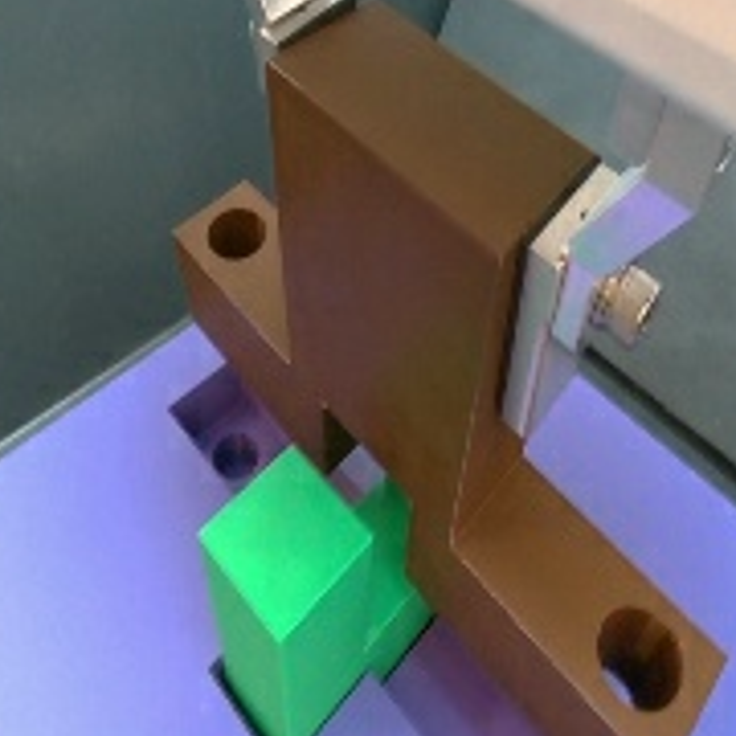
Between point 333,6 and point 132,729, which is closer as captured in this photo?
point 333,6

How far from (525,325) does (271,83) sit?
0.062 m

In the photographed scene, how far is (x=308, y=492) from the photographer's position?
0.157 meters

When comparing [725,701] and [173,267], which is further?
[173,267]

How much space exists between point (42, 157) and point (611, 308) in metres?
0.260

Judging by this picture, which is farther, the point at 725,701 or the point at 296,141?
the point at 725,701

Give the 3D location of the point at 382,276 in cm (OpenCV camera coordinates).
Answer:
(0.3, -1.4, 12.7)

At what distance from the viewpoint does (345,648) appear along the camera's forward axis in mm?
168

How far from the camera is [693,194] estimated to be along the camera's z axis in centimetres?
9.0

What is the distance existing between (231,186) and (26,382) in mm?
127

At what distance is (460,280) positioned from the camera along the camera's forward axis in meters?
0.110

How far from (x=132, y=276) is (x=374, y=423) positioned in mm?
210

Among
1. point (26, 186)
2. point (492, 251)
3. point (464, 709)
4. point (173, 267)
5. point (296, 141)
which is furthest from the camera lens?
point (173, 267)

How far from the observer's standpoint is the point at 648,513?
22.6 cm

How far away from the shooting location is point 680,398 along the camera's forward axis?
31.7 centimetres

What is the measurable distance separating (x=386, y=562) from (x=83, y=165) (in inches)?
7.92

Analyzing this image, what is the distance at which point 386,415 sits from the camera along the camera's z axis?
150 millimetres

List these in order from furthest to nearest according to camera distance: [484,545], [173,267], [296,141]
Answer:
1. [173,267]
2. [484,545]
3. [296,141]

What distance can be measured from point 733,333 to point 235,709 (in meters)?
0.264

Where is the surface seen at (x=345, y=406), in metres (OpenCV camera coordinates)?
(-0.006, 0.008, 0.164)

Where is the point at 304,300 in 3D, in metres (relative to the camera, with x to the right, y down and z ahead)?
(-0.015, -0.012, 0.156)

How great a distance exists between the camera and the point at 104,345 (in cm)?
32.1

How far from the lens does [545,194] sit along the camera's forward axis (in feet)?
0.355
